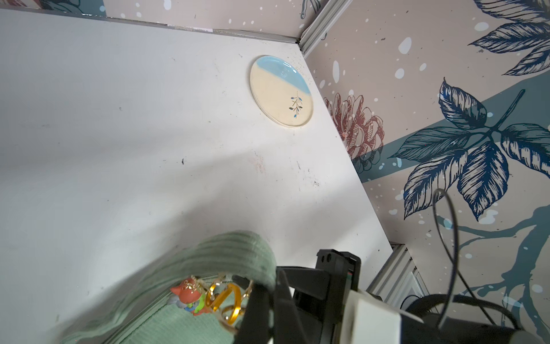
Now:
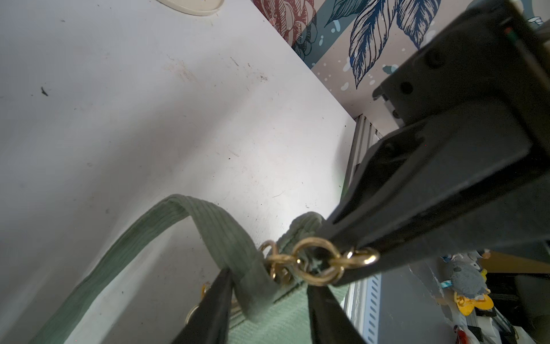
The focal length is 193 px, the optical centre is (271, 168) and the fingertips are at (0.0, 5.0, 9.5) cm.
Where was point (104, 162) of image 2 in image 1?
[189, 213]
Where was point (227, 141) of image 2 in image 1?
[268, 227]
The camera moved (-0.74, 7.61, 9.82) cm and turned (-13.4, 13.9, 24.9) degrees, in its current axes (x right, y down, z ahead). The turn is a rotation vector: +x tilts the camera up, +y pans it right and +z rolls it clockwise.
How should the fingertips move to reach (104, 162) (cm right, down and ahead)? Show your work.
In image 1: (189, 213)
Lens distortion: small, but non-square pixels can throw off triangulation
Estimated depth ~ 20.9 cm
Right of the camera ~ -18.1 cm
Down from the camera ~ -0.5 cm
Offset = (right, down, depth) - fingertips = (-18.1, -0.5, 20.9) - (0.0, 5.0, 9.5) = (-18.1, -5.5, 11.4) cm
Is that point where the fingertips would close? no
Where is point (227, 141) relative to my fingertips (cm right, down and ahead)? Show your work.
In image 1: (268, 227)
Lens distortion: small, but non-square pixels can throw off triangulation
Estimated depth ~ 30.8 cm
Right of the camera ~ -7.0 cm
Down from the camera ~ -4.0 cm
Offset = (right, down, depth) - fingertips = (-7.0, -4.0, 30.8) - (0.0, 5.0, 9.5) = (-7.0, -9.0, 21.3) cm
Is that point where the fingertips would close? no
